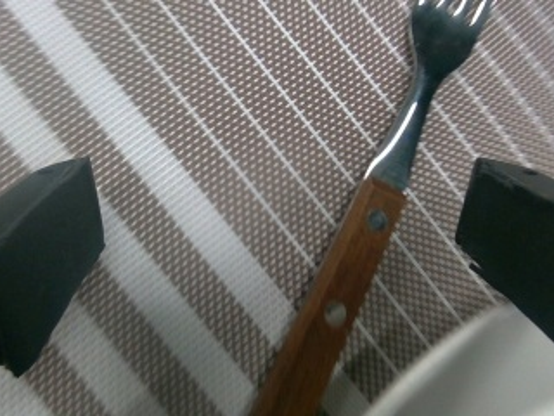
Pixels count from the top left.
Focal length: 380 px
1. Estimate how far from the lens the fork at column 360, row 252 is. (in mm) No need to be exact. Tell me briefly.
Looking through the camera, the fork at column 360, row 252 is about 89 mm away.
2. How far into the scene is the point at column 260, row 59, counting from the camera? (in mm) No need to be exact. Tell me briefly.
The point at column 260, row 59 sits 112 mm from the camera.
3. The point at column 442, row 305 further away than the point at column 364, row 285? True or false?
true
